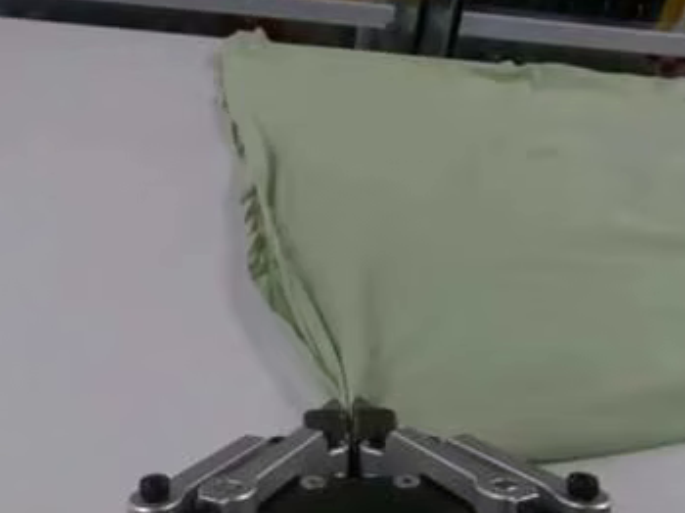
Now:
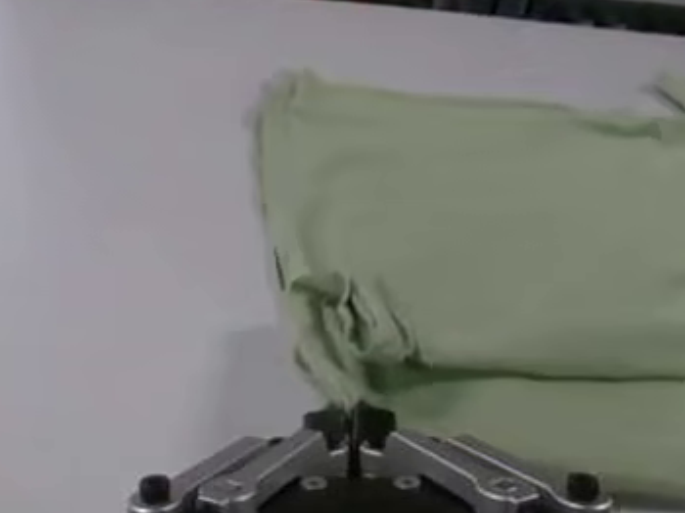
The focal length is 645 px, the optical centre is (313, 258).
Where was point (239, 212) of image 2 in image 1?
[132, 289]
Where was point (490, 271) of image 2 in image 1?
[436, 350]
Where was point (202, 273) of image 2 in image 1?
[79, 374]
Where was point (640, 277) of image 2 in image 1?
[606, 346]
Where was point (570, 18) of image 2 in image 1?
[488, 62]
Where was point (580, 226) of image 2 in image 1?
[531, 287]
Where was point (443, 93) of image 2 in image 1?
[369, 139]
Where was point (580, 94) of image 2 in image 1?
[513, 138]
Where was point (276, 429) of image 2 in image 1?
out of view
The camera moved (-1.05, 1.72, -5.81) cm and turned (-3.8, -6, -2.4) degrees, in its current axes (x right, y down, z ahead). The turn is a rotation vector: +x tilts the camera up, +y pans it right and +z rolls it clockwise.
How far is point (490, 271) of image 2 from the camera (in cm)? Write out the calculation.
Match in image 1: (436, 350)
Lens distortion: small
Without the rotation = (436, 350) rotated by (3.8, 6, 2.4) degrees = (503, 315)
Parallax in y = 315 - 271 = 44 px
Pixels from centre = 315 - 258 = 57 px
Depth = (focal length * move down - pixels from centre * move ahead) / parallax = (645 * 1.72 - 57 * (-5.81)) / 44 = (1109.4 - (-331.17)) / 44 = 1440.57 / 44 = 32.7 cm
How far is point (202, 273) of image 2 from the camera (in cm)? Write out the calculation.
Match in image 1: (79, 374)
Lens distortion: small
Without the rotation = (79, 374) rotated by (3.8, 6, 2.4) degrees = (151, 319)
Parallax in x = 151 - 202 = -51 px
Pixels from centre = 151 - 313 = -162 px
Depth = (focal length * move right - pixels from centre * move ahead) / parallax = (645 * (-1.05) - (-162) * (-5.81)) / (-51) = (-677.25 - 941.22) / (-51) = -1618.47 / (-51) = 31.7 cm
